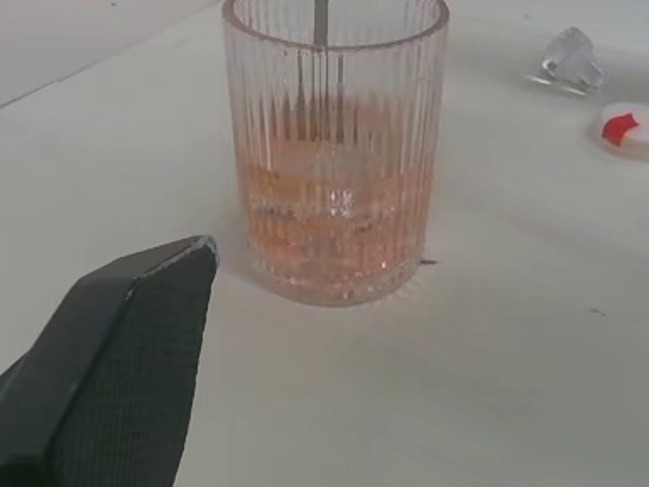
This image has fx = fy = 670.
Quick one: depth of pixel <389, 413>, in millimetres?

201 millimetres

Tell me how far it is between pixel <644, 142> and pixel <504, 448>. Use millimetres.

187 millimetres

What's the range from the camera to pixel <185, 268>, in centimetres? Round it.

9 centimetres

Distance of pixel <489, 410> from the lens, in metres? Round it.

0.20 metres

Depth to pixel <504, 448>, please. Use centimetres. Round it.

19 centimetres

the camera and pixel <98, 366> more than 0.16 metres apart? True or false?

false

